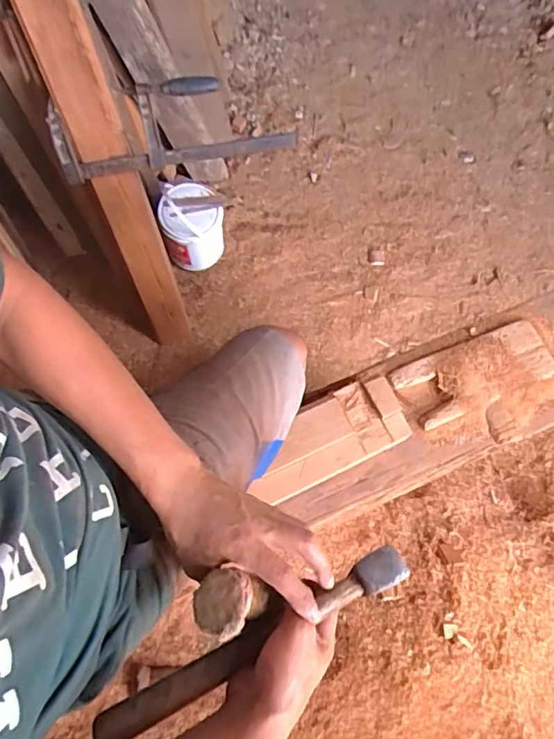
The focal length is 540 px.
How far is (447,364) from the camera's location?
0.851 m

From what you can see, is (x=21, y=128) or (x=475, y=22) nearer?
(x=21, y=128)

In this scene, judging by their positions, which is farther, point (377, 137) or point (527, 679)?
point (377, 137)

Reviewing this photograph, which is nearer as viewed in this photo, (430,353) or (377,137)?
(430,353)

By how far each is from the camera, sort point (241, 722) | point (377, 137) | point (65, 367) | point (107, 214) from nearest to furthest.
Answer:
1. point (241, 722)
2. point (65, 367)
3. point (107, 214)
4. point (377, 137)

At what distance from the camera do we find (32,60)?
1025mm

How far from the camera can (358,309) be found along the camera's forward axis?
1600 mm

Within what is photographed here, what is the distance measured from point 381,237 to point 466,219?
305 millimetres

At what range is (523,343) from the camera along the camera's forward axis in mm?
875

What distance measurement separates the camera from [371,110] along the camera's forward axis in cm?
199.2

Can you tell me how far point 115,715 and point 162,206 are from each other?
1273mm

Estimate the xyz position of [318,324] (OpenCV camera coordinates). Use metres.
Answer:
(0.123, -0.135, 1.594)

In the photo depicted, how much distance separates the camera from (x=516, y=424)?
83.4cm

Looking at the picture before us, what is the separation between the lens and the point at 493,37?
2116 millimetres

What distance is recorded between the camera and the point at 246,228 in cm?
172.4

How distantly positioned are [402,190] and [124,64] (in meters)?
0.952

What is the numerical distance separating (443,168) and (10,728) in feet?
6.479

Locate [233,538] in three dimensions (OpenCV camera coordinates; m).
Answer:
(-0.038, 0.148, 0.471)

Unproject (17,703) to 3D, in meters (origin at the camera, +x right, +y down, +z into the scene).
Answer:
(-0.126, 0.162, 0.259)

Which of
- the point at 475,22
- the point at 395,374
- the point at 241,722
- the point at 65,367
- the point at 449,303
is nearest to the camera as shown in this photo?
the point at 241,722

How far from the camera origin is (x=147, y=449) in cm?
49.5

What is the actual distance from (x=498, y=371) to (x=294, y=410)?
34.3 cm

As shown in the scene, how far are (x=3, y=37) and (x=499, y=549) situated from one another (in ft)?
4.959
